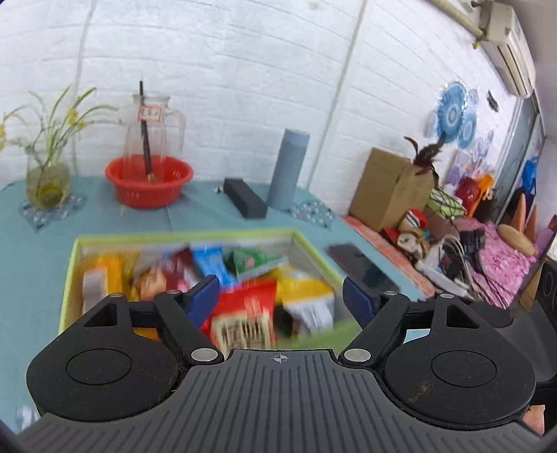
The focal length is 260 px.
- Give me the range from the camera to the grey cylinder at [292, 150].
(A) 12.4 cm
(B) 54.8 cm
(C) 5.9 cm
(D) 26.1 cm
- (B) 54.8 cm
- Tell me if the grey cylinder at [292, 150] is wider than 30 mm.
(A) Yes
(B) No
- (A) Yes
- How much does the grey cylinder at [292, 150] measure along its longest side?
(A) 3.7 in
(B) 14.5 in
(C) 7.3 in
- (C) 7.3 in
